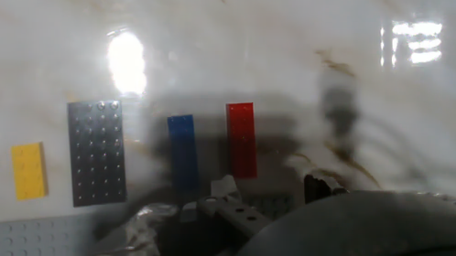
How much distance separates the camera from the red block? Use a full sentence.
The distance between the lens and the red block is 272 mm.
For a 60 mm opening, is the baseplate at <96, 142> narrow enough?
Yes.
What's the red block's width? Use a full sentence.
A grasp on the red block requires a jaw opening of about 17 mm.
Actual length of the baseplate at <96, 142>, please. Use a full sentence.
The estimate for the length of the baseplate at <96, 142> is 63 mm.
